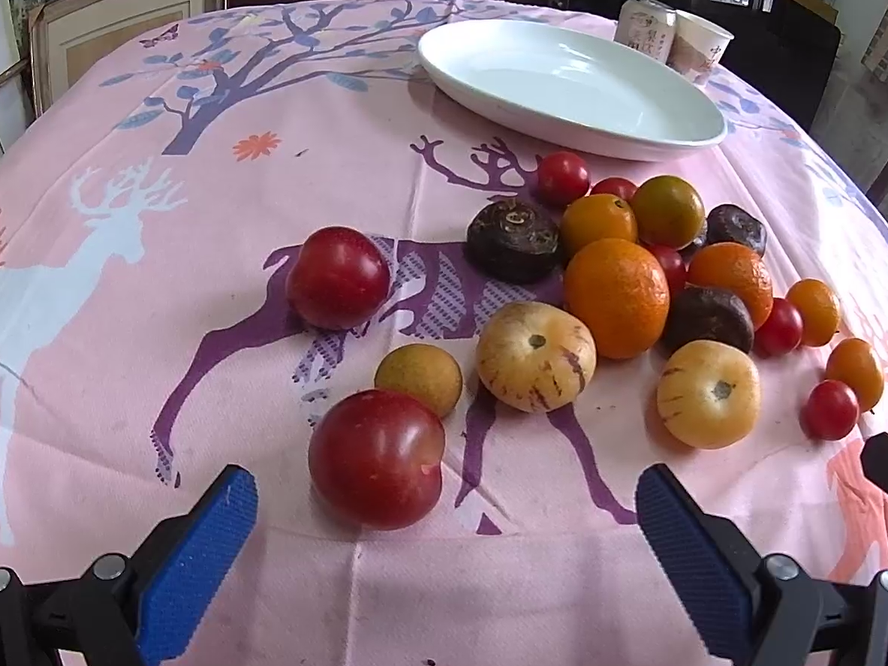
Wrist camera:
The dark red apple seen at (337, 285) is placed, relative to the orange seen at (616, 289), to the left in this shot.
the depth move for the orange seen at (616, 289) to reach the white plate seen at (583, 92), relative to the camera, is farther
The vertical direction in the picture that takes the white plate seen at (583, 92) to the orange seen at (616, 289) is down.
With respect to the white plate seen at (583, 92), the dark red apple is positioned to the left in the frame.
